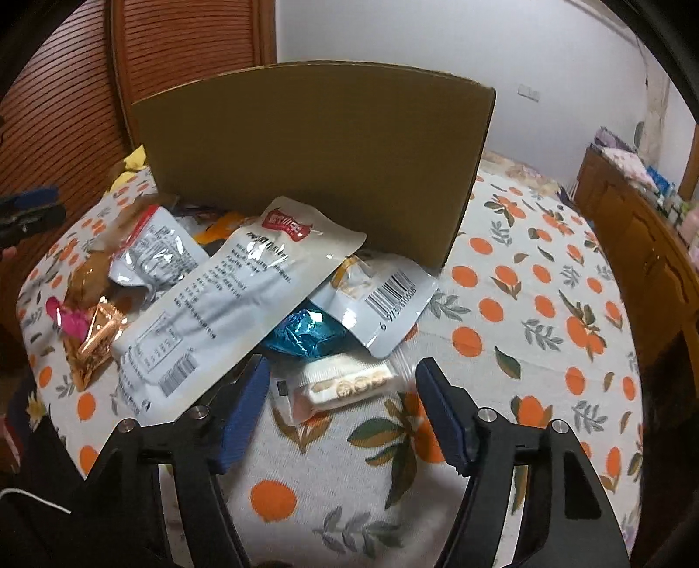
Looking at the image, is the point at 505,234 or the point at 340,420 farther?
the point at 505,234

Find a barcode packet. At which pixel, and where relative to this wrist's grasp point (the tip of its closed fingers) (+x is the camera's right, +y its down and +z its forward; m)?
[384,296], offset (0.020, -0.033, 0.004)

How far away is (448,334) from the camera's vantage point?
148 millimetres

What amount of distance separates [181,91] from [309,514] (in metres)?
0.272

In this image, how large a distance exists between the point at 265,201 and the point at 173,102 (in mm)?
121

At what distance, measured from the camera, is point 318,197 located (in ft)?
0.575

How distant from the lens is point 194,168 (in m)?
0.195

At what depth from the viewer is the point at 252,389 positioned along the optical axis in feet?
0.311

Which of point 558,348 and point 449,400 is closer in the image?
point 449,400

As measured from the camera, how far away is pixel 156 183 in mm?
234

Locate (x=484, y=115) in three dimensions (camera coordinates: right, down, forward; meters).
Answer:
(0.067, -0.082, 0.094)

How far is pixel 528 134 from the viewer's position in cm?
139.4

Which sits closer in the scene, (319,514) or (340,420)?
(319,514)

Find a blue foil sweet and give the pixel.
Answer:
[305,334]

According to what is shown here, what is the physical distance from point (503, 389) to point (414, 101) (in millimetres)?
158

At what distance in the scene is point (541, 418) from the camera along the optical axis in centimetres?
10.9

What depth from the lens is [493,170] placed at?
0.992m

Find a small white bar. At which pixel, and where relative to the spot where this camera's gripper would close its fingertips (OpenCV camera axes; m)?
(345, 385), offset (0.001, 0.006, -0.014)

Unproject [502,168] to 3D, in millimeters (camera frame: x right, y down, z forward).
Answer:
(760, -572, 1015)

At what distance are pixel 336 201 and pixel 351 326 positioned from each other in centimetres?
9.1

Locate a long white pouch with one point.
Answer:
(243, 296)
